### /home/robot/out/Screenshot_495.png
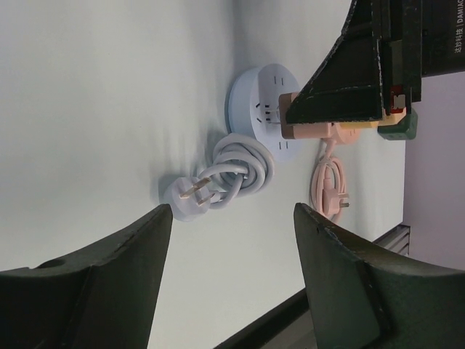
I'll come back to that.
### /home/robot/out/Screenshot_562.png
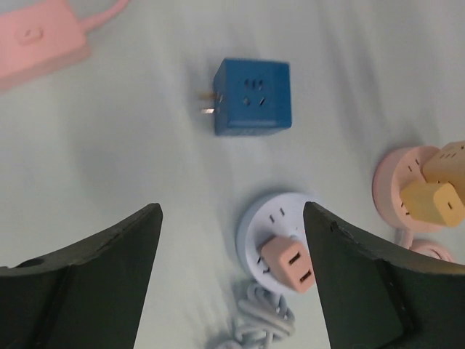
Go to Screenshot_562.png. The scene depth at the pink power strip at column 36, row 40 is 22.6 cm.
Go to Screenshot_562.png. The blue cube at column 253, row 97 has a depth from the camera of 24.1 cm.
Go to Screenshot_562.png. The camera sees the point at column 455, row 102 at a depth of 36.5 cm.
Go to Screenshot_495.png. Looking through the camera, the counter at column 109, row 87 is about 20.0 cm away.
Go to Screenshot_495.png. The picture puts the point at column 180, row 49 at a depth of 23.9 cm.
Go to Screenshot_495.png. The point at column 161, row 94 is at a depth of 22.9 cm.
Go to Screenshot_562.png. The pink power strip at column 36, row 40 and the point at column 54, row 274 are 24.0 cm apart.
